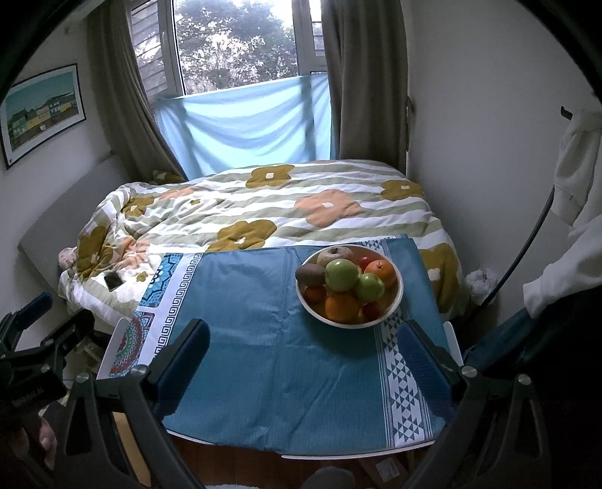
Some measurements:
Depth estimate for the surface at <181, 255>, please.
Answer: 56.8 cm
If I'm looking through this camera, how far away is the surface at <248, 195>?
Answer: 115.9 cm
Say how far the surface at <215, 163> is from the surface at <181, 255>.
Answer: 131.6 cm
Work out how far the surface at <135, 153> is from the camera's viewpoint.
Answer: 133.5 cm
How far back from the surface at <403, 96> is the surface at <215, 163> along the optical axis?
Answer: 51.4 cm
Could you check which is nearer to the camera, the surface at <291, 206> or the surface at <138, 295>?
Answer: The surface at <138, 295>
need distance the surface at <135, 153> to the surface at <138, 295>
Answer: 134.9 cm
